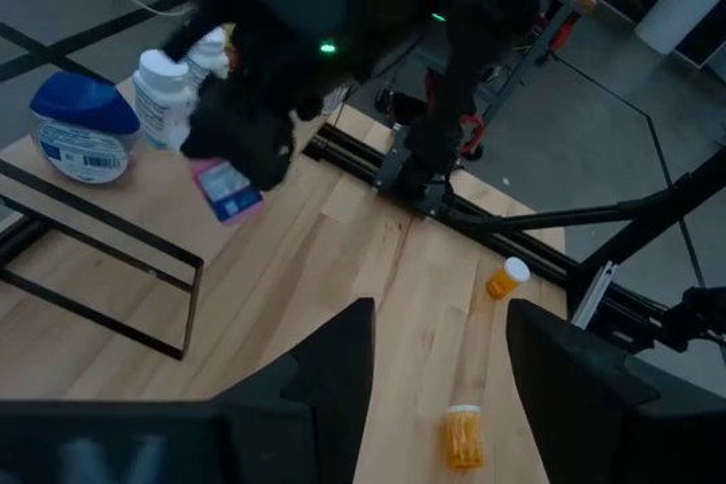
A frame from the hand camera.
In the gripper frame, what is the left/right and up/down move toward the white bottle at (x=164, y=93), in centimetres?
The alignment correction needed for the white bottle at (x=164, y=93) in the gripper's frame is 23.6 cm left and 5.2 cm up.
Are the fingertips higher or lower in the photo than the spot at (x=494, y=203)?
In the photo, the fingertips appear lower than the spot at (x=494, y=203).
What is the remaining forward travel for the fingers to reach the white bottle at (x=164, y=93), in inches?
Estimated 12.8 in.
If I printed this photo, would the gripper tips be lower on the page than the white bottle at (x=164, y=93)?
Yes.
